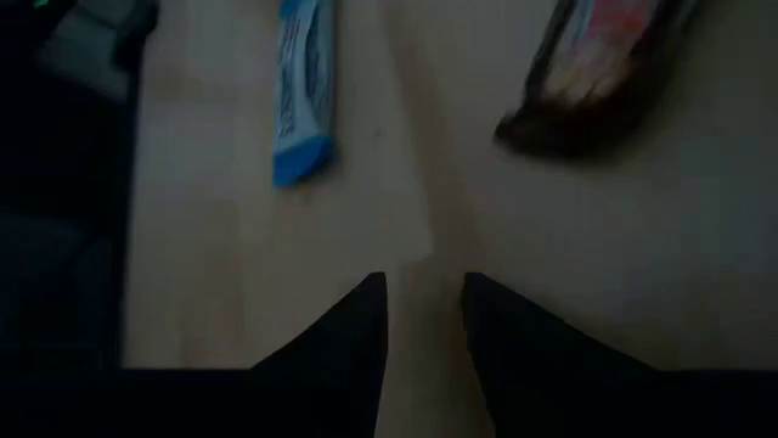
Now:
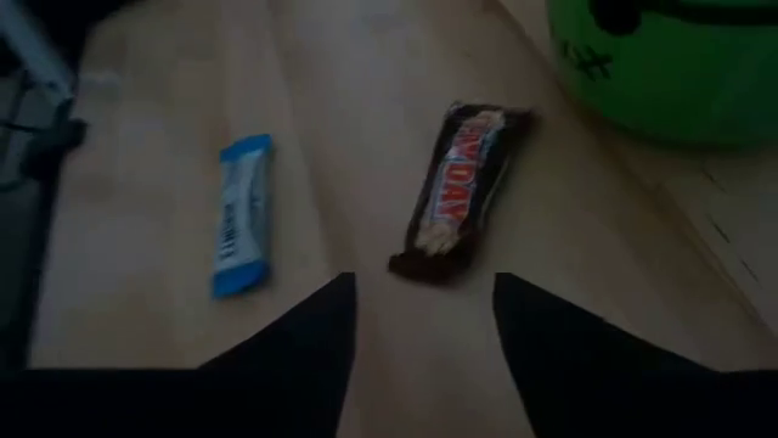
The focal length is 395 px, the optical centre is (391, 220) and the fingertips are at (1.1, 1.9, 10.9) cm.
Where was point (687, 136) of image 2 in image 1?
out of view
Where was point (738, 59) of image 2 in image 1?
out of view
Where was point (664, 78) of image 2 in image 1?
out of view
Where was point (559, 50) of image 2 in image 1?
out of view
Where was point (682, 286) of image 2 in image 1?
out of view
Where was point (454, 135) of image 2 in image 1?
out of view
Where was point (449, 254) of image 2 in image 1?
[608, 100]
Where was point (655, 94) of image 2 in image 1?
out of view
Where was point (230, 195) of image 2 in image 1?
[287, 55]
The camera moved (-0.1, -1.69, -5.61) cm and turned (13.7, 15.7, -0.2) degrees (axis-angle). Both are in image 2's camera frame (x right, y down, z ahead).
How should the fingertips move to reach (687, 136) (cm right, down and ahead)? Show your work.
In image 1: out of view, so can't triangulate
Depth by eye ~ 14.6 cm
Right of the camera ~ 11.1 cm
Down from the camera ~ -3.1 cm
Offset = (right, down, depth) - fingertips = (11.1, -3.1, 14.6) - (1.1, 1.9, 10.9) = (10.0, -5.0, 3.7) cm
Would the fingertips close on that exact spot? no
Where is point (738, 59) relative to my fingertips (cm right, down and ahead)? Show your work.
In image 1: out of view, so can't triangulate
Depth by eye ~ 11.3 cm
Right of the camera = (x - centre x) * depth / focal length = (738 - 391) * 11.3 / 395 = 9.9 cm
Down from the camera = (y - centre y) * depth / focal length = (59 - 220) * 11.3 / 395 = -4.6 cm
Offset = (right, down, depth) - fingertips = (9.9, -4.6, 11.3) - (1.1, 1.9, 10.9) = (8.8, -6.5, 0.4) cm
Would the fingertips close on that exact spot? no
